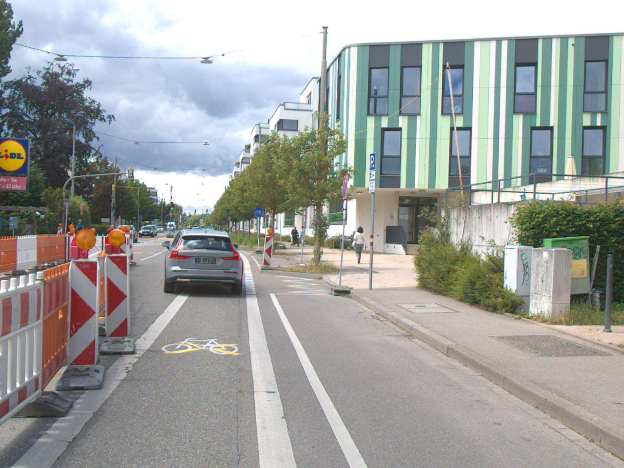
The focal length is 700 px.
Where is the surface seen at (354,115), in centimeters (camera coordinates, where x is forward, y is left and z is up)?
(3998, -240, 641)

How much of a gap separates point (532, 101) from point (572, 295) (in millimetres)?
28371

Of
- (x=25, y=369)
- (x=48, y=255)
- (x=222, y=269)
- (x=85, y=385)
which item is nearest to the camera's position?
(x=25, y=369)

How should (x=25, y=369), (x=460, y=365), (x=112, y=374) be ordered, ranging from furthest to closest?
(x=460, y=365) → (x=112, y=374) → (x=25, y=369)

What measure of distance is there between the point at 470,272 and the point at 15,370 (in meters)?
10.7

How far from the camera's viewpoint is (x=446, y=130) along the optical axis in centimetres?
3862

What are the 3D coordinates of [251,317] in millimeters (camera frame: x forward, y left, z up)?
(12968, 1118, -1463)

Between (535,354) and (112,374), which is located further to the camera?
(535,354)

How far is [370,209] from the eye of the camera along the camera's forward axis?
47706 millimetres

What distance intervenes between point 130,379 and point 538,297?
7549 mm

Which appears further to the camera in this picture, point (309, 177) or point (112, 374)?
point (309, 177)

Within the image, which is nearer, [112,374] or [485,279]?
[112,374]

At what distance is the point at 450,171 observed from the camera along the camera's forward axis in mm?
38737

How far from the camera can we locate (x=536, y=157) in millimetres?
37632

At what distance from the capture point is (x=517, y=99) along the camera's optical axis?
38.0m

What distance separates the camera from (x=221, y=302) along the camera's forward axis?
50.3ft

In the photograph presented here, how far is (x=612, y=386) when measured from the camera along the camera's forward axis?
6805 millimetres

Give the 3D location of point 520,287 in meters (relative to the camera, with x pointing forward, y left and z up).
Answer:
(12.78, -3.78, -0.92)

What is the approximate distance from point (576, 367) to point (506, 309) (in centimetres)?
512

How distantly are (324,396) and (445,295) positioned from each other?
1003 cm

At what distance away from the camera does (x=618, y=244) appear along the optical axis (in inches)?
508

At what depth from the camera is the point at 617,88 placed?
3642 centimetres

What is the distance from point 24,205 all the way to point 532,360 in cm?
5800
